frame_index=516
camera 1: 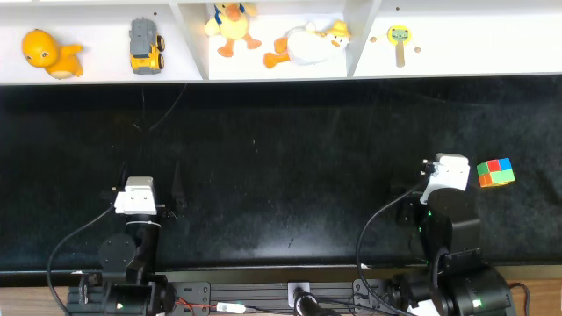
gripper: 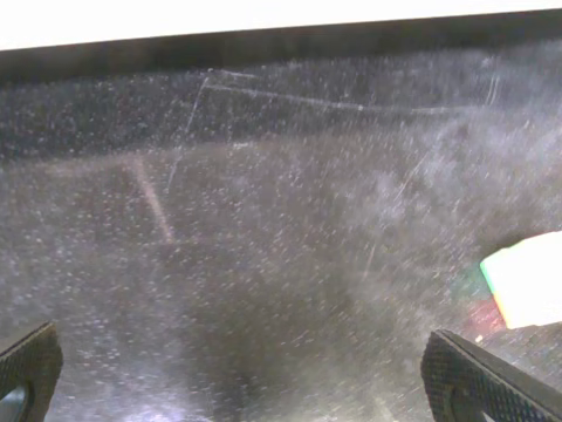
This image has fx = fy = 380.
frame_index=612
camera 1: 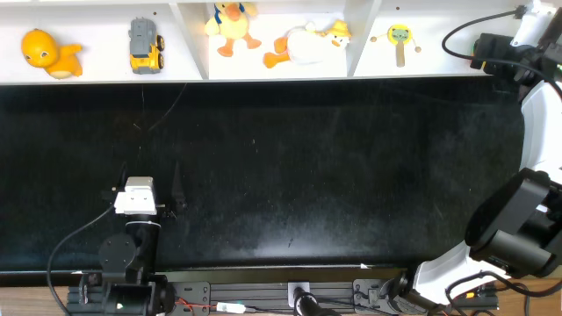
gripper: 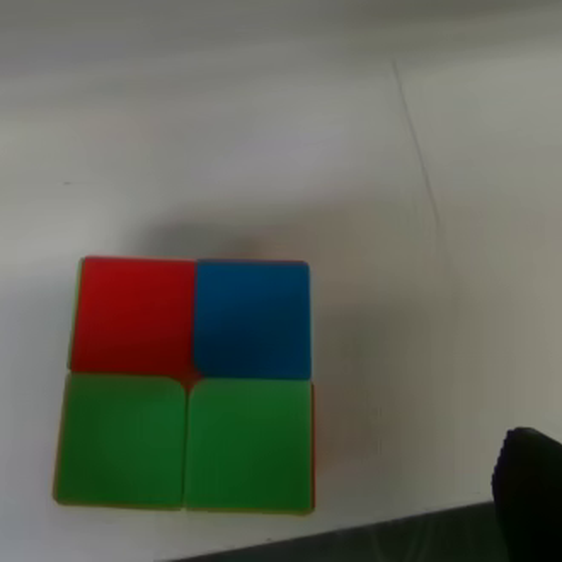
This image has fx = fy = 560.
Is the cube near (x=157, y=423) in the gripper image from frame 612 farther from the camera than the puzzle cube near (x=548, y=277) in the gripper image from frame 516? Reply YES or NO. NO.
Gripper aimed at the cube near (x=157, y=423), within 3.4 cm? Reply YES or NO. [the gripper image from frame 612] YES.
